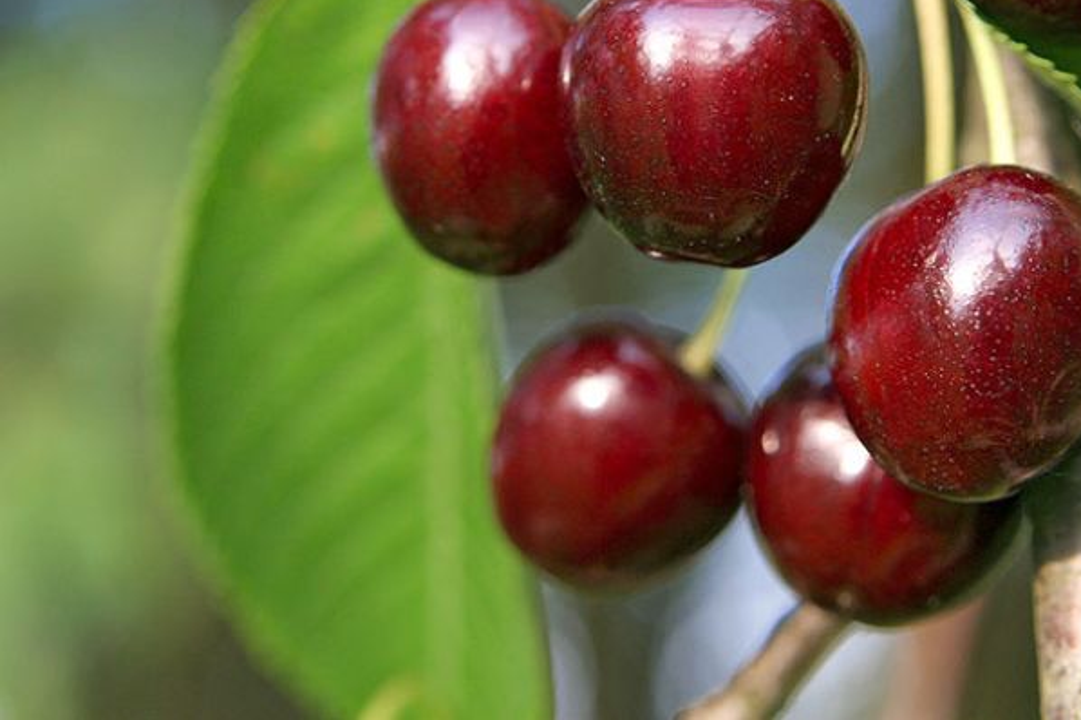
the cherry cluster at <756, 170> depth value: 17.4 cm.
the dark red cherry at <978, 330> depth value: 17.0 cm.
